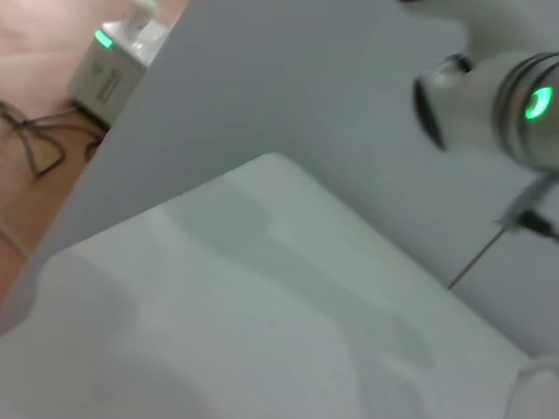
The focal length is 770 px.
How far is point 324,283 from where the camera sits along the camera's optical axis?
1.884 feet

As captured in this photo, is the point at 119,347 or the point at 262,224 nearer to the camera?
the point at 119,347

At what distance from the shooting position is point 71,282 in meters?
0.402

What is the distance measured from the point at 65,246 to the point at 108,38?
3.205 feet

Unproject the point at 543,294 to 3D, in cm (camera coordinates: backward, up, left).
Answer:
(-70.2, -7.9, -24.4)

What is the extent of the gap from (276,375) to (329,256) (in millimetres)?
183

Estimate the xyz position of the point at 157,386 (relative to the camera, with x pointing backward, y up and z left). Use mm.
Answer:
(-379, -86, 59)

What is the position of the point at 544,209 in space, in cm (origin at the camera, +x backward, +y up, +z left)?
(-67.7, 0.0, -23.6)

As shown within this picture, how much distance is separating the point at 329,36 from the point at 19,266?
838mm

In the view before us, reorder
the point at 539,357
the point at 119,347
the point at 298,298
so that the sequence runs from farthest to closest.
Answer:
the point at 539,357 → the point at 298,298 → the point at 119,347

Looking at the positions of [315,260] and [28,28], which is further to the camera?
[28,28]

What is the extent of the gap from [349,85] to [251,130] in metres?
0.107

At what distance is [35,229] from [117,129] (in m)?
0.701

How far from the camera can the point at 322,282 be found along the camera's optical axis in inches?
22.61

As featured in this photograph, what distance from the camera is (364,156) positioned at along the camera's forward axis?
71.5 cm

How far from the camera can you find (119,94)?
1771mm

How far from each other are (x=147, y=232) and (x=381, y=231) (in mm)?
310

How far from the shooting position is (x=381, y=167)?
0.713 meters

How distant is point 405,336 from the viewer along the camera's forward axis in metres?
0.593

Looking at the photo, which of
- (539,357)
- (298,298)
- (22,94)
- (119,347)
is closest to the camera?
(119,347)

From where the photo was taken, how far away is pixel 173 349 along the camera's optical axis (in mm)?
408

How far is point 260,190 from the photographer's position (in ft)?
2.058

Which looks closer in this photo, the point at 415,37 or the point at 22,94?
the point at 415,37
